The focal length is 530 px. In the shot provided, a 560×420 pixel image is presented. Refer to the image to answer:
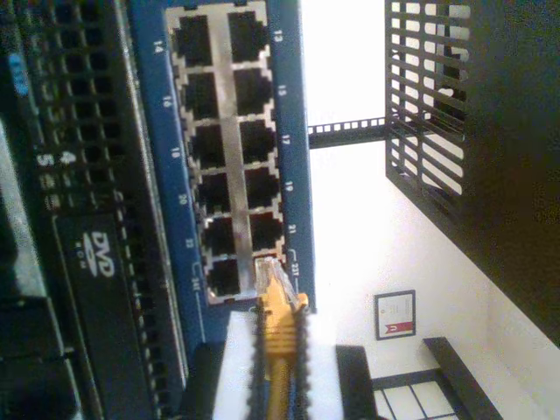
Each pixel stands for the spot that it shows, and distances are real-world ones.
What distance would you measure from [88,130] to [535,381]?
4419 millimetres

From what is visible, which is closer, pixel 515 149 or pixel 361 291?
pixel 515 149

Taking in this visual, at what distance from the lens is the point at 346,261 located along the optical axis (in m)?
4.44

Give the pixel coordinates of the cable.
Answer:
[277,337]

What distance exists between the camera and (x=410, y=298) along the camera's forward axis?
4700 millimetres

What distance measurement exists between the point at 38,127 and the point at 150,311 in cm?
5.9

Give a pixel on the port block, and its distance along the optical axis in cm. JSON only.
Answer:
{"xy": [229, 149], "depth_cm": 15.4}

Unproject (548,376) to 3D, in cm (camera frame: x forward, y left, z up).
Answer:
(371.6, -181.2, -116.7)

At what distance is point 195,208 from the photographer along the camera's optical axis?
0.16 meters

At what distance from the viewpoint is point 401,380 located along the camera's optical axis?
4713 millimetres

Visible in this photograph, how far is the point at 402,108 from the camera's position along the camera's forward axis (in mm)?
565

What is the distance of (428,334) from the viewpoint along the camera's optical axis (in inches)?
191.67

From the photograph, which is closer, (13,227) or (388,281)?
(13,227)

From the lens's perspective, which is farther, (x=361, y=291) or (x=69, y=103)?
(x=361, y=291)

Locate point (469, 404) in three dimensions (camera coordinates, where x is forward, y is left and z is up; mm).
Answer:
(4214, -1434, -1541)

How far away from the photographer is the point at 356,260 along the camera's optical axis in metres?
4.45

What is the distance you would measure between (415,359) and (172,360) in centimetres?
508.1

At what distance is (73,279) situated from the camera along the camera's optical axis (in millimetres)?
149

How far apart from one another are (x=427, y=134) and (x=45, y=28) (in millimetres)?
424
